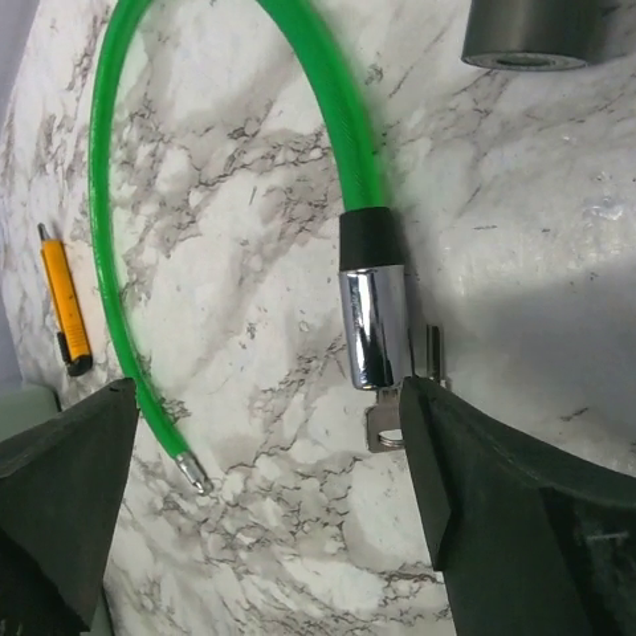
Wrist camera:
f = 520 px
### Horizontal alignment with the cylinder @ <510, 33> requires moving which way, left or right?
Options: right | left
right

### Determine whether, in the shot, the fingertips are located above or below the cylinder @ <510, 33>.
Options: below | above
below

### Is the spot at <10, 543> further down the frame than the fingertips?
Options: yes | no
yes

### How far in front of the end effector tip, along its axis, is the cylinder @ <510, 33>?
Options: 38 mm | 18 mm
38 mm

